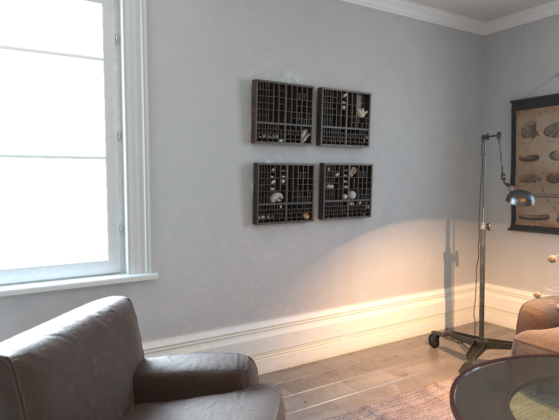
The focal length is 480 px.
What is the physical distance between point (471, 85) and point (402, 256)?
1.73m

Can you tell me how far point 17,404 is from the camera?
147cm

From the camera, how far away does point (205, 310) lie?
3.12 meters

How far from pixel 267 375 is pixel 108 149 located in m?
1.80

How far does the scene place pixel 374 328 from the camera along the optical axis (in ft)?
12.6

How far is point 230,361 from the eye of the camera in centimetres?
207

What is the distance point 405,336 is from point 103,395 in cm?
282

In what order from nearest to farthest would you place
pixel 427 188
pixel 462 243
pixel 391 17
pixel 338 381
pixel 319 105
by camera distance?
1. pixel 338 381
2. pixel 319 105
3. pixel 391 17
4. pixel 427 188
5. pixel 462 243

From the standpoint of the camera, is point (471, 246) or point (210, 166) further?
point (471, 246)

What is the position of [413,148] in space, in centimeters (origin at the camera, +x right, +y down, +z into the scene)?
(112, -49, 406)

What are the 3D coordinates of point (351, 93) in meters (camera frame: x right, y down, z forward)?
(0.54, -0.84, 3.59)

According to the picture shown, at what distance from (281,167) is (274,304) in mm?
960

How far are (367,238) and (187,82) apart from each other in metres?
1.82

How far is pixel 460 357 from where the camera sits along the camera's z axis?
3.60 meters

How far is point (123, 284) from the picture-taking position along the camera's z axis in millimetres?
2838

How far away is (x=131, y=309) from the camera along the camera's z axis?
7.21 ft

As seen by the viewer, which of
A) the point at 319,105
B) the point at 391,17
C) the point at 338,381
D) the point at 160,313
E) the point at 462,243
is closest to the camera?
the point at 160,313

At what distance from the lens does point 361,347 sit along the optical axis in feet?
12.4

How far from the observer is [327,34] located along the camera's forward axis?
3.54 metres

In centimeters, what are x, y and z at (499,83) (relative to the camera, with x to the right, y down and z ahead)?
(198, -111, 436)

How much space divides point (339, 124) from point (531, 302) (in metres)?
1.75

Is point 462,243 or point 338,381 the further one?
point 462,243

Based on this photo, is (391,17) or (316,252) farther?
(391,17)
